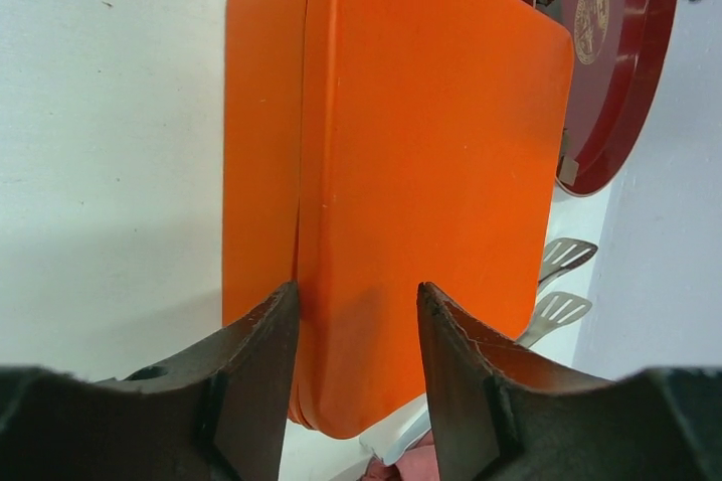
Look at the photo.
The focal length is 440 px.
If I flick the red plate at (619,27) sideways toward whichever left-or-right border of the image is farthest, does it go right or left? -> left
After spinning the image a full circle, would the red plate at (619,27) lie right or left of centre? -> right
